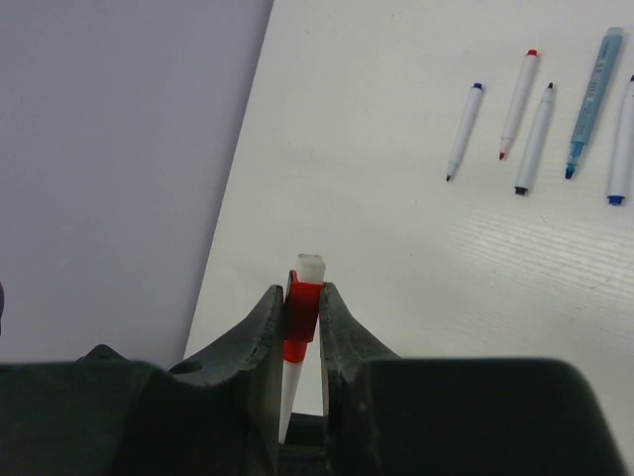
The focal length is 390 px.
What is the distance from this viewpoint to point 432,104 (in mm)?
375

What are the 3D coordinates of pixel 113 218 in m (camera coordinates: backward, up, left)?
(-0.588, 0.033, 0.311)

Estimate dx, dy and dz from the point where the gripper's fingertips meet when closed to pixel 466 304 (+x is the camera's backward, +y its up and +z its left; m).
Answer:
(-0.173, -0.034, -0.127)

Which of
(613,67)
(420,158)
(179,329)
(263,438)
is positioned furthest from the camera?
(179,329)

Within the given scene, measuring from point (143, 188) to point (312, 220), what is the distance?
297 millimetres

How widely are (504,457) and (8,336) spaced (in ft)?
2.268

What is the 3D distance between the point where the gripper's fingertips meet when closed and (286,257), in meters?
0.360

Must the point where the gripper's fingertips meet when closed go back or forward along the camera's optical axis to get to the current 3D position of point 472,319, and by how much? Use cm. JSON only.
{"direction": "forward", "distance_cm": 16.7}

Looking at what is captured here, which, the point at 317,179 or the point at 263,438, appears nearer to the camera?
the point at 263,438

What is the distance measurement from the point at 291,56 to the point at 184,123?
19.8 cm

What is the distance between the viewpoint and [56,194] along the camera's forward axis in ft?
1.750

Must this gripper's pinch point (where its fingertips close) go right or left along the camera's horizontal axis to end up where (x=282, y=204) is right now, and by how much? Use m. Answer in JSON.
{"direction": "left", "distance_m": 0.044}

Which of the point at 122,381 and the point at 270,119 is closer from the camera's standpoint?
the point at 122,381

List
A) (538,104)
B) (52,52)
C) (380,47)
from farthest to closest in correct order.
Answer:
1. (52,52)
2. (380,47)
3. (538,104)

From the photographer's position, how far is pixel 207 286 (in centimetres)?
65.4

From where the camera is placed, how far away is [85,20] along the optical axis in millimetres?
503

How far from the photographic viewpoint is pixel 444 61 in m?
0.372

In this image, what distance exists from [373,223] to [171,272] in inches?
16.16

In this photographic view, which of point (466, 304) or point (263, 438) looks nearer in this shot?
point (263, 438)

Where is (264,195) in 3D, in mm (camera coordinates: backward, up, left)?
(-567, 65, 80)

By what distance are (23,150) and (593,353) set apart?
2.103 feet

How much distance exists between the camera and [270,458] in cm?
8.6

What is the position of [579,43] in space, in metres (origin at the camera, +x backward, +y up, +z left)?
(-0.287, 0.146, -0.193)

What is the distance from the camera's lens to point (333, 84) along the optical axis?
48.8 cm

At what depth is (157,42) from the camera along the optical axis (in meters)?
0.561

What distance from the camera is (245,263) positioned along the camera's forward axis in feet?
1.905

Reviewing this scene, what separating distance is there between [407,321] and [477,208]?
11.9 cm
